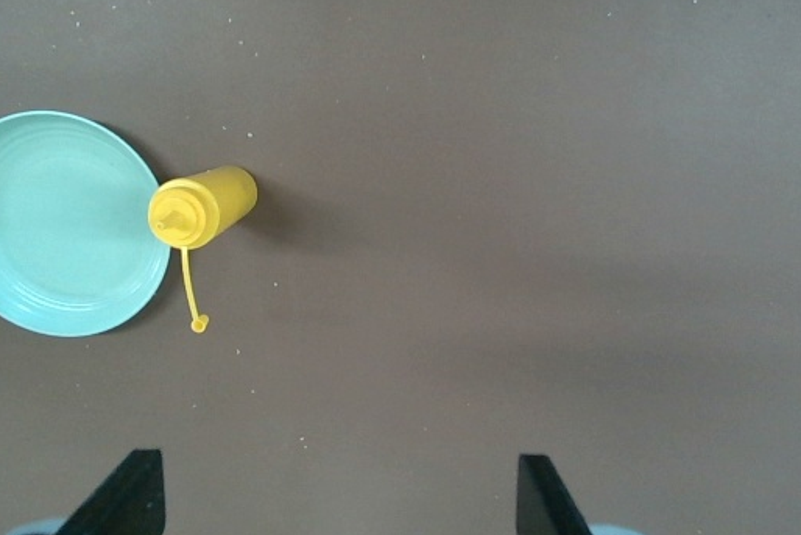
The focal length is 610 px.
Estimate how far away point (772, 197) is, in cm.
54.0
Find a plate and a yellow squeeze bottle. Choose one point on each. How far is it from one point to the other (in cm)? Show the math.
Plate: at (47, 194), depth ≈ 53.0 cm
Yellow squeeze bottle: at (192, 209), depth ≈ 39.3 cm
Difference in the image plane ≈ 17.5 cm
Depth difference = 53.0 − 39.3 = 13.7 cm
Straight-line distance = √(difference in the image plane² + depth difference²) = √(17.5² + 13.7²) = 22.2 cm
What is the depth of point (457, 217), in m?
0.542
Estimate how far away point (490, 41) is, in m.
0.509
